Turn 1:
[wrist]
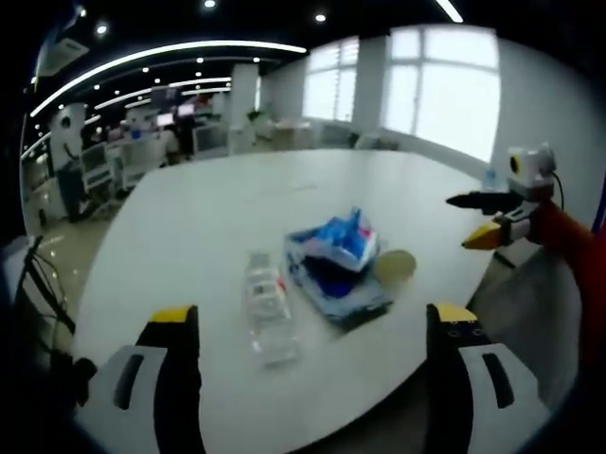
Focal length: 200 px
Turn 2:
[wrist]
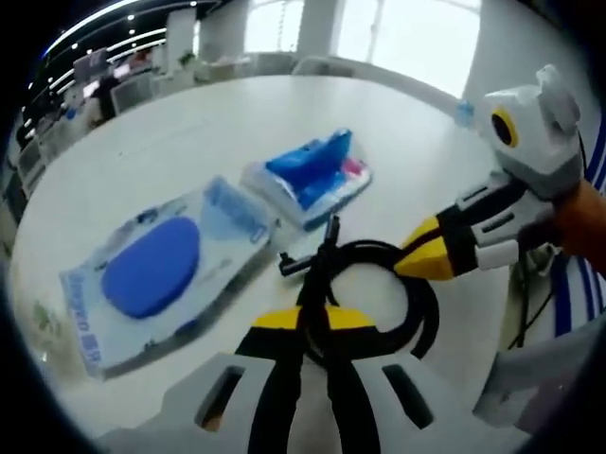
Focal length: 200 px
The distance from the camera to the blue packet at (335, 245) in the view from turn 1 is 29.2 centimeters.
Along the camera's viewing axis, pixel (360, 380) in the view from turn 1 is 17.2 centimeters out.
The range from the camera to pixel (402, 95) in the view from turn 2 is 118.2 centimeters.
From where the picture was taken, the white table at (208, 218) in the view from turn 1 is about 45.5 centimeters away.
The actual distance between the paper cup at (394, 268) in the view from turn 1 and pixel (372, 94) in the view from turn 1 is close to 324.3 centimeters.
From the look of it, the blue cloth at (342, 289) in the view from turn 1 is 29.0 centimeters from the camera.
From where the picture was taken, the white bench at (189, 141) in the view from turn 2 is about 27.5 centimeters away.
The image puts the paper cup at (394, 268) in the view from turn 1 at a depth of 29.5 centimeters.
